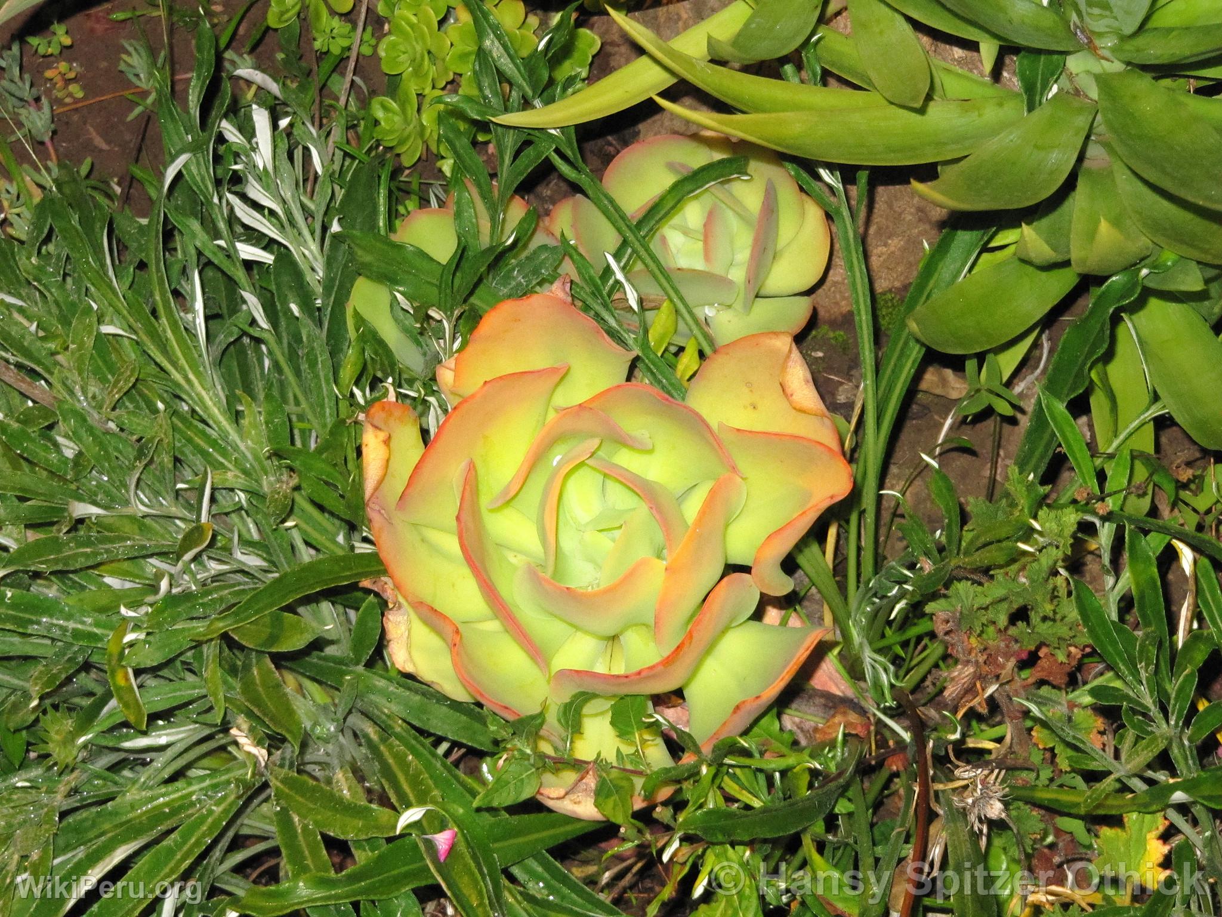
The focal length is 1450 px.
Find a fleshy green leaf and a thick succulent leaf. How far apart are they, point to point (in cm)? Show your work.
Fleshy green leaf: at (1017, 160), depth: about 59.1 cm
Thick succulent leaf: at (870, 129), depth: about 61.3 cm
Difference across the image: about 5.9 cm
Depth difference = 61.3 - 59.1 = 2.2 cm
Total distance = sqrt(difference across the image^2 + depth difference^2) = sqrt(5.9^2 + 2.2^2) = 6.3 cm
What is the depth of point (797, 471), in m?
0.581
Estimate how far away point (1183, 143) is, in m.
0.563
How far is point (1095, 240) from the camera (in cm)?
61.6
